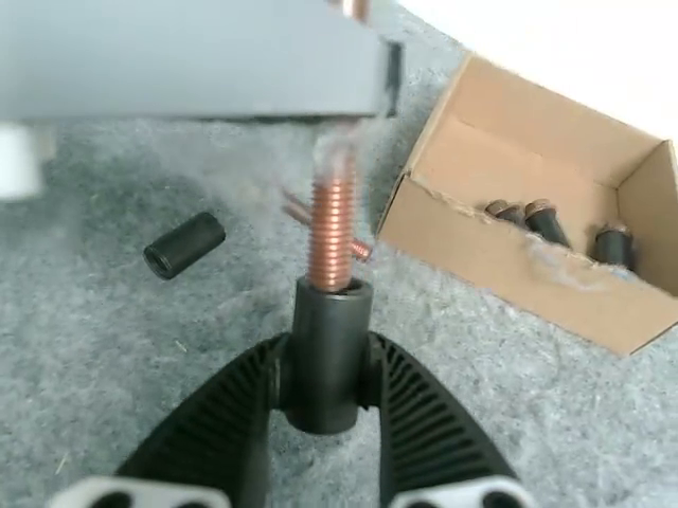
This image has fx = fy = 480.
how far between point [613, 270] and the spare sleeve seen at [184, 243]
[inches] The distance is about 7.7 inches.
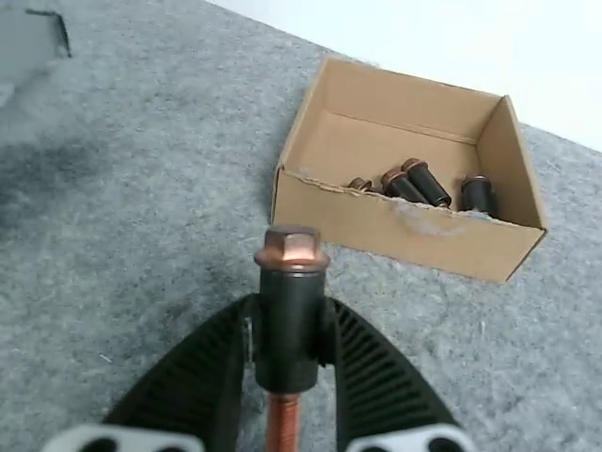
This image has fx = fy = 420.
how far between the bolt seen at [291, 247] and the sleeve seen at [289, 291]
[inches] The distance is about 0.5 inches.
